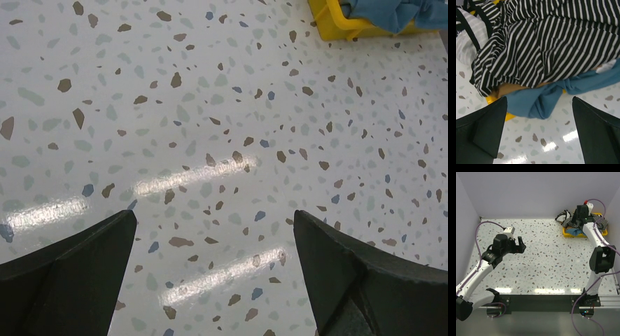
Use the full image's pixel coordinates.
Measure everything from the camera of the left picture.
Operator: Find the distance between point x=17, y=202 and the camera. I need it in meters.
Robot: The camera is 0.296 m from point x=17, y=202.
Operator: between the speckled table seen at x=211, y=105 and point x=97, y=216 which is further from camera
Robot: The speckled table seen at x=211, y=105 lies farther out.
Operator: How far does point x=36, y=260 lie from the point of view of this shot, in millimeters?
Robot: Close to 81 mm.
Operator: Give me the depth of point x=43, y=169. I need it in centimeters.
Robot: Looks like 31.0 cm.
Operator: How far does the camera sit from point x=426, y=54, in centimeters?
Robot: I'd say 57.8 cm.
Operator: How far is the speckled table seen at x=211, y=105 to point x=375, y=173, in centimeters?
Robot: Looks like 30.5 cm.
